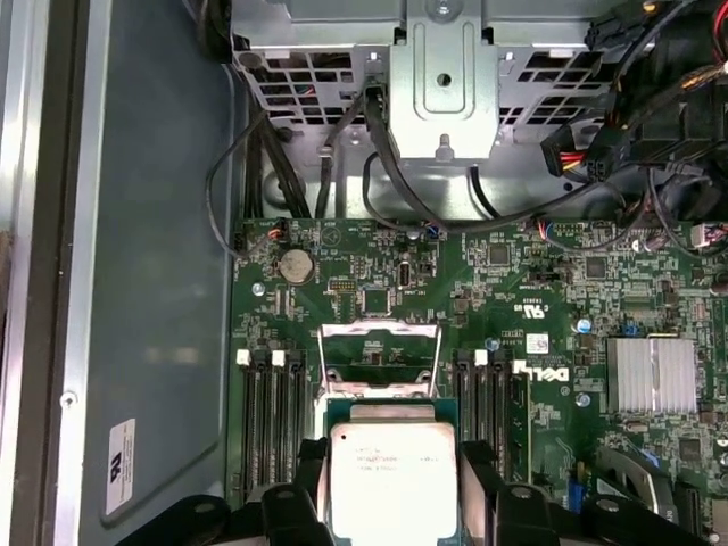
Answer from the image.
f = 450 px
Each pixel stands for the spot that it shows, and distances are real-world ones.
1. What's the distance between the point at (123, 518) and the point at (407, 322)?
Around 17.0 centimeters, point to point.
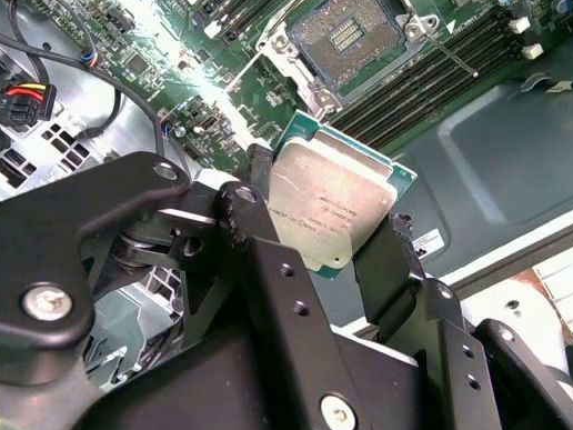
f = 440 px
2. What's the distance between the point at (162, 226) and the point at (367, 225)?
Around 7.2 centimeters, point to point.
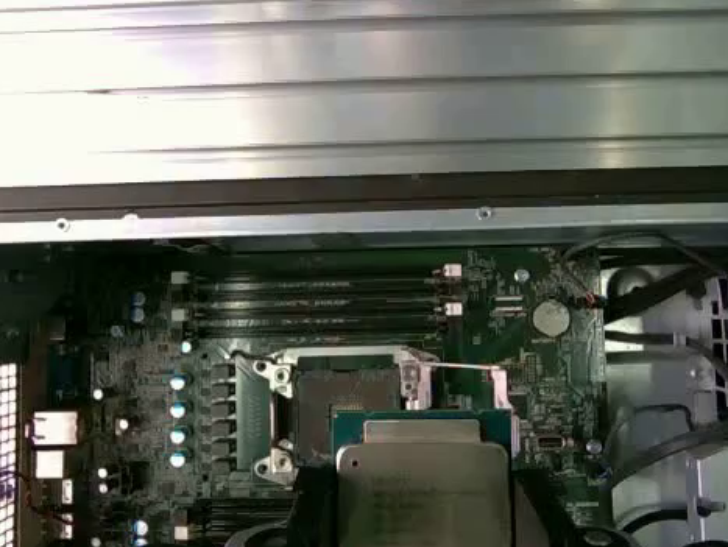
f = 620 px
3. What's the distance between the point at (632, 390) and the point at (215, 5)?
Around 34.5 centimeters, point to point.
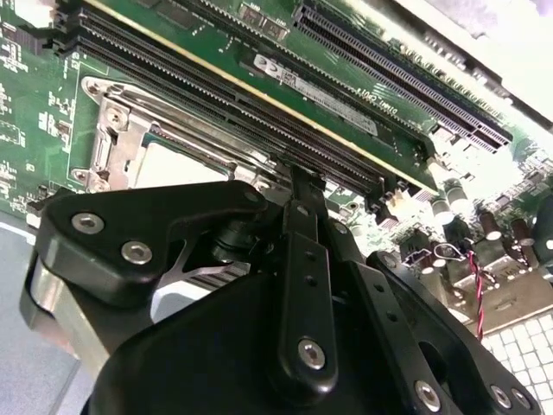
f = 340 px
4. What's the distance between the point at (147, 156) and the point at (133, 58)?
Around 4.3 centimeters, point to point.
